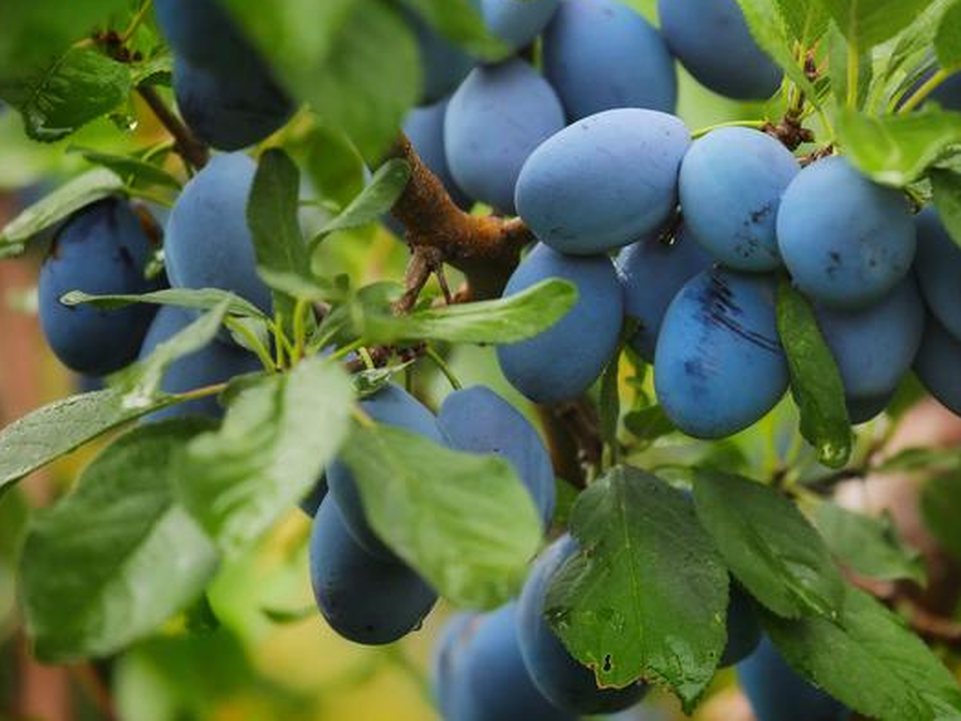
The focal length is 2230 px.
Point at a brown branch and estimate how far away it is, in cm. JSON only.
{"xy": [457, 230], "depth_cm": 65.4}
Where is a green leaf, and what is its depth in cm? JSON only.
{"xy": [114, 551], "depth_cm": 51.9}
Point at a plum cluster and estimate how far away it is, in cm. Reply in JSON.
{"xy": [736, 274], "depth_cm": 61.1}
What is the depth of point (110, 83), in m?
0.625
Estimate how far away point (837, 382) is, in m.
0.595
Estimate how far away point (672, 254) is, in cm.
63.6
